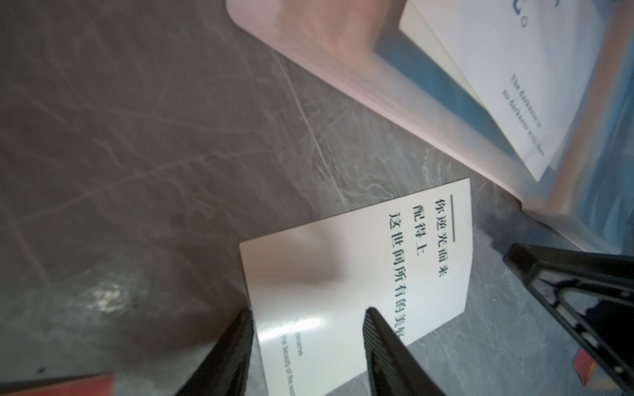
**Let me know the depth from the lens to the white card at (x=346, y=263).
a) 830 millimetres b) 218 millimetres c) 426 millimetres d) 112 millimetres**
d

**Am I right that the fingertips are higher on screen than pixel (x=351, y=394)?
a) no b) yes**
b

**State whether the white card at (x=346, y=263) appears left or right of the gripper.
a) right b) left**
a

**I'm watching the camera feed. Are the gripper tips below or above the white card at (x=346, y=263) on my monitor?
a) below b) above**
a

